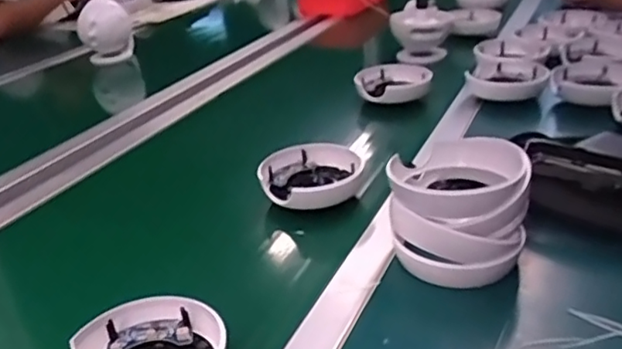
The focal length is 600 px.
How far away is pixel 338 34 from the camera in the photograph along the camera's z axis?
174.9 centimetres

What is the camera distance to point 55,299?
0.955 meters

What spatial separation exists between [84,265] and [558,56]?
860 millimetres

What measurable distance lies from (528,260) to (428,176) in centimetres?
12.2

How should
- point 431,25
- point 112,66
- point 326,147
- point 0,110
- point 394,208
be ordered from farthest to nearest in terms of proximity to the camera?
point 0,110
point 112,66
point 431,25
point 326,147
point 394,208

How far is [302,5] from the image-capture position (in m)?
1.657

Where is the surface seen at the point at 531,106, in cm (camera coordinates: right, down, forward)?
(34.1, -10.6, 93.3)

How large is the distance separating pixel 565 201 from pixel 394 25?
0.646m

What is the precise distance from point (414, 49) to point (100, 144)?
0.610 meters

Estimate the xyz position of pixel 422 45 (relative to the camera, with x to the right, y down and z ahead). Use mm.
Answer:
(215, -248, 1161)

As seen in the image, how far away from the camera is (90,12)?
1300 mm

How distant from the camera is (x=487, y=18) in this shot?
121.5 cm

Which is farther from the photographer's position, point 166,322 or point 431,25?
point 431,25

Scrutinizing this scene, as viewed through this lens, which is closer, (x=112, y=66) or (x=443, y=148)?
(x=443, y=148)

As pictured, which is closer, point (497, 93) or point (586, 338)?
point (586, 338)

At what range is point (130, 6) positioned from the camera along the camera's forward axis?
1873mm

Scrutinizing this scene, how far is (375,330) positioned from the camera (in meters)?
0.485

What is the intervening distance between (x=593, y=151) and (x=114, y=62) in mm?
1083

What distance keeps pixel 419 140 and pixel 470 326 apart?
562mm

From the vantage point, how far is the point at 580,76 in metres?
0.890

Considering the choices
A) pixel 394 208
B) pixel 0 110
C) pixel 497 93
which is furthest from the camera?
pixel 0 110

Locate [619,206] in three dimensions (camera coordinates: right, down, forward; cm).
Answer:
(29.0, 3.0, 56.8)

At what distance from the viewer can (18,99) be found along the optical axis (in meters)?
1.848
